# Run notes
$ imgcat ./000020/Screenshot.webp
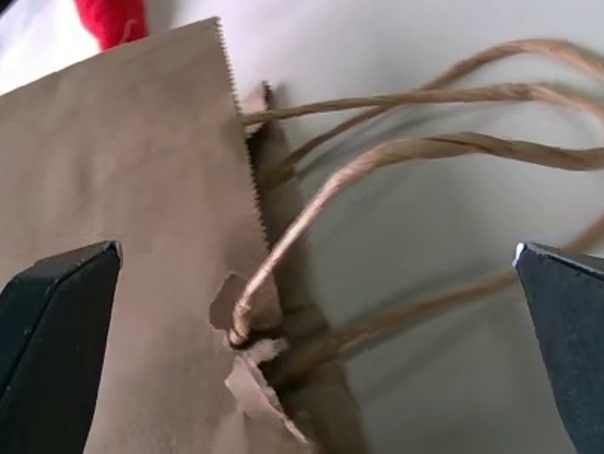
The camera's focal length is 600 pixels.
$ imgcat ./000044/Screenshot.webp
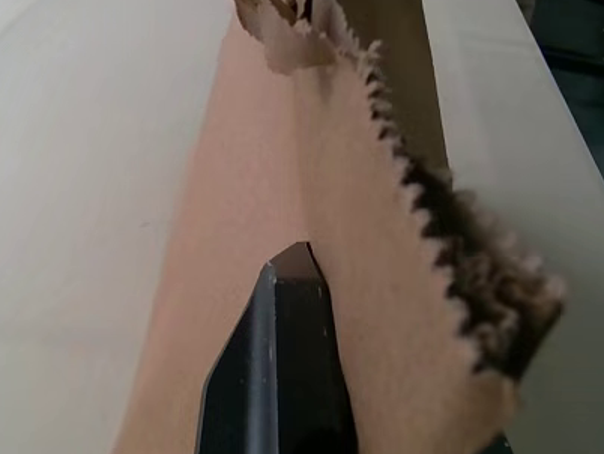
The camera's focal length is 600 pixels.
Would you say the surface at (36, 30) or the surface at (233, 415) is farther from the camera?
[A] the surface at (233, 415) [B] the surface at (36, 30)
[B]
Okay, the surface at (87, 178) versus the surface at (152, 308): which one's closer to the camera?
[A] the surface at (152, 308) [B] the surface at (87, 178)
[A]
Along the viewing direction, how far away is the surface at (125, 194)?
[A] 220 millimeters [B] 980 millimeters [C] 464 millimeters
[A]
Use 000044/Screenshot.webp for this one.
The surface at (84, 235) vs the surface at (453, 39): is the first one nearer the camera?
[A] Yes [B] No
[A]
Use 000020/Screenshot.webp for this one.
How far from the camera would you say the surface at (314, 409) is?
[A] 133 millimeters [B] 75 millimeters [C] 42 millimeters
[A]
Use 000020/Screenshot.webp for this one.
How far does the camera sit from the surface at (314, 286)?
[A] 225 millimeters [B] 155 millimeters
[B]
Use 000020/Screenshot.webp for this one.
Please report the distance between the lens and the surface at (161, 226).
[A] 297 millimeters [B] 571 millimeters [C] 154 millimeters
[C]
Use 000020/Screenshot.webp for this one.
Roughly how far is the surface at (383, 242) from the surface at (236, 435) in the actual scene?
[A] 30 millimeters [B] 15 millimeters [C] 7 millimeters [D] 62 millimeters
[D]
